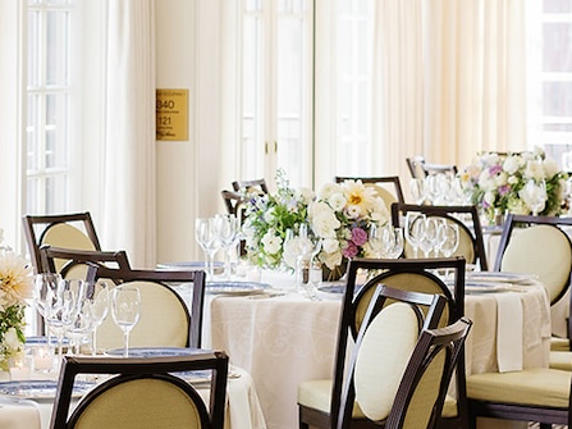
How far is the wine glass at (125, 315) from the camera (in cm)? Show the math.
Edges: (132, 283), (126, 357)
Real size ≈ 20.6 cm
Apparent size = √((132 − 126)² + (357 − 283)²) = 74 px
Focal length ≈ 2080 px
Depth = focal length × real size ÷ apparent size = 2080 × 20.6 ÷ 74 = 579.0 cm
